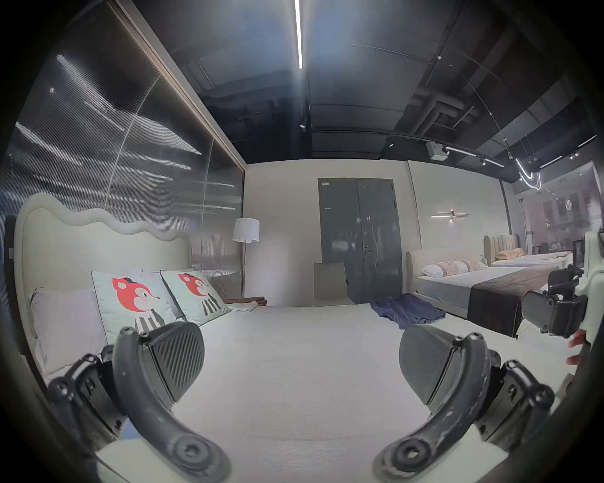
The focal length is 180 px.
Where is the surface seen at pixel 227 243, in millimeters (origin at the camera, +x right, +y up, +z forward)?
(-1087, -21, 2497)

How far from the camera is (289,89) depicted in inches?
87.85

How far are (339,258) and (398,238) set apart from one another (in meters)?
1.152

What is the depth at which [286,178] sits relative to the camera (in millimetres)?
3178

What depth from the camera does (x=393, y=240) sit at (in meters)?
2.944

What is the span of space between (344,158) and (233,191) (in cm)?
212.5

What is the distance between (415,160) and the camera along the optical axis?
3.052m

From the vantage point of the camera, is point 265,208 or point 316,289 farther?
point 265,208

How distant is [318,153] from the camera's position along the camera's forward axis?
10.057 ft

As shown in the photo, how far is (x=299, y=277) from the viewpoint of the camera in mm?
2960

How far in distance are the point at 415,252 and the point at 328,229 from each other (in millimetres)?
1600

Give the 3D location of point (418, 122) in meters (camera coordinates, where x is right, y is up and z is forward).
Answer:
(2.295, 2.357, 2.518)

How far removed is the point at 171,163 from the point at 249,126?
2.591 m

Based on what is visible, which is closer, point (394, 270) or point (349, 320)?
point (349, 320)

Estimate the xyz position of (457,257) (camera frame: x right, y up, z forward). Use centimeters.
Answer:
(291.3, -29.1, 252.5)

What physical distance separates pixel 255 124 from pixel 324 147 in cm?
163.0

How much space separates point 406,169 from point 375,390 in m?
3.806

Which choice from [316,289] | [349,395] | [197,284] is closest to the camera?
[349,395]

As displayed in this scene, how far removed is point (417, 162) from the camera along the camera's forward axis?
9.887ft

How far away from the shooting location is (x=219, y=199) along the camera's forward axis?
7.500 feet

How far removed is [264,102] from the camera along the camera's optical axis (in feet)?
8.522

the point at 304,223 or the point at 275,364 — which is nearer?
the point at 275,364

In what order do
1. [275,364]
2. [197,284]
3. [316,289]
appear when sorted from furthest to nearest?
[316,289]
[197,284]
[275,364]
